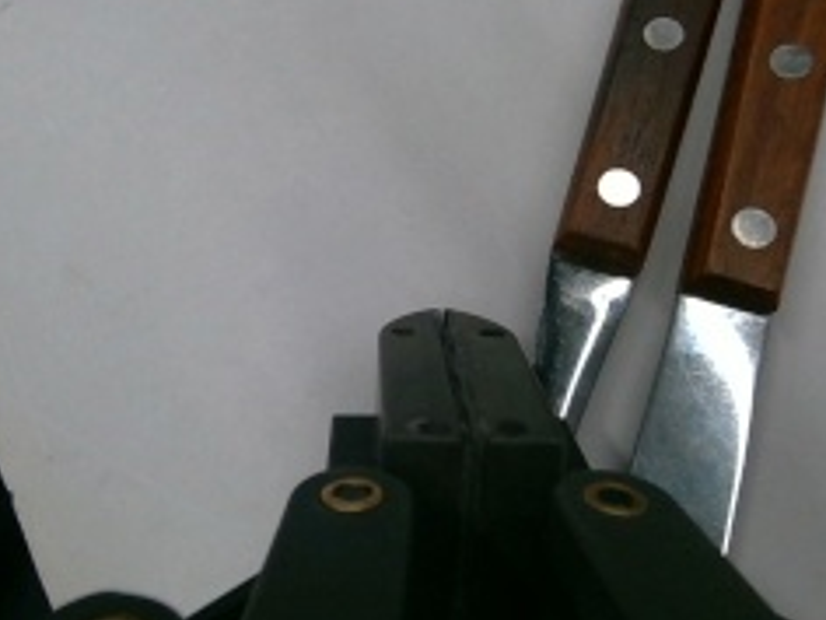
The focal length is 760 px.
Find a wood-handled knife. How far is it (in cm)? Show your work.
Location: (694, 422)
Endpoints: (702, 201), (797, 222)
Size in pixels = √((797 − 702)² + (222 − 201)²) = 97 px
True size ≈ 1.3 cm
Distance = focal length × true size / size in pixels = 760 × 1.3 / 97 = 10.2 cm
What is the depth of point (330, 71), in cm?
13.0
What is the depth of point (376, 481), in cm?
7.1
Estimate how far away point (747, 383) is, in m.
0.103
